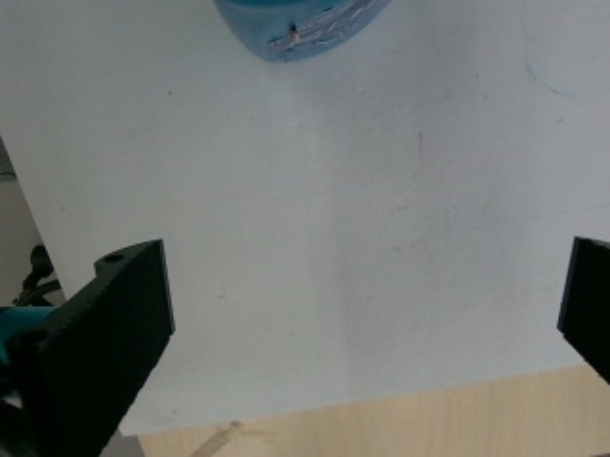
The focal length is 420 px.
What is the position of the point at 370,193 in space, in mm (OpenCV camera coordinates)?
(41, -22, 254)

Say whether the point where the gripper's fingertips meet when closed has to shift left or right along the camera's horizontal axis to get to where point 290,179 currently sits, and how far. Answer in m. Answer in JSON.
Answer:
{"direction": "left", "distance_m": 0.021}

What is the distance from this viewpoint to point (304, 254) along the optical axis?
26.7 cm

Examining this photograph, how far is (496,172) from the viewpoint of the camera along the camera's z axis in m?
0.251

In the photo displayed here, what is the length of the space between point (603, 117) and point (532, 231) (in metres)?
0.079

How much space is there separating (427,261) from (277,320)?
0.108 m

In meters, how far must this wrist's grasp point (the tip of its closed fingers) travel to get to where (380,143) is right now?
0.148

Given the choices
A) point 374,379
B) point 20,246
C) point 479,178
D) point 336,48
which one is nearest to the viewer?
point 336,48

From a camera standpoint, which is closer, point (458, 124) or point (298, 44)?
point (298, 44)

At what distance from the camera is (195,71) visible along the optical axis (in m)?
0.232

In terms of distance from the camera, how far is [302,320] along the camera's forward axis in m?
0.282

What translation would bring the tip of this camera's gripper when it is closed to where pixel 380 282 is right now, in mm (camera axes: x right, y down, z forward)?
(37, 30, 161)

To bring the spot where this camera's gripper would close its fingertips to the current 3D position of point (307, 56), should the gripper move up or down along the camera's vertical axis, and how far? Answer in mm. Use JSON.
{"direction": "up", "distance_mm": 98}

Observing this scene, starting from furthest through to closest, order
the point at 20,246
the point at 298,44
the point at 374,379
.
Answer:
1. the point at 20,246
2. the point at 374,379
3. the point at 298,44

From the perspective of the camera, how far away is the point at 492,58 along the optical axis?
0.756 ft

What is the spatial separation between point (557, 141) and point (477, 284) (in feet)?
0.336

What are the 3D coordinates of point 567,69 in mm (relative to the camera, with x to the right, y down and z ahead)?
(152, -92, 232)

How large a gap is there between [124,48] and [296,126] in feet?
0.335

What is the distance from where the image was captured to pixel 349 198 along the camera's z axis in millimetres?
255

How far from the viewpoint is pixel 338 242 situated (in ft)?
0.867

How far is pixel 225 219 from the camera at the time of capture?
0.259 metres

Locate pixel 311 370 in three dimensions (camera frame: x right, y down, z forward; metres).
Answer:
(0.005, 0.101, 0.294)

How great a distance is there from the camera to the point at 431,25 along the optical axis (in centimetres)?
22.5

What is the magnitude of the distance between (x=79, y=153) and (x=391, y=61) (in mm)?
188

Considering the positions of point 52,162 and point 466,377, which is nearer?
point 52,162

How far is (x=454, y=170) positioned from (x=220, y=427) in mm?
253
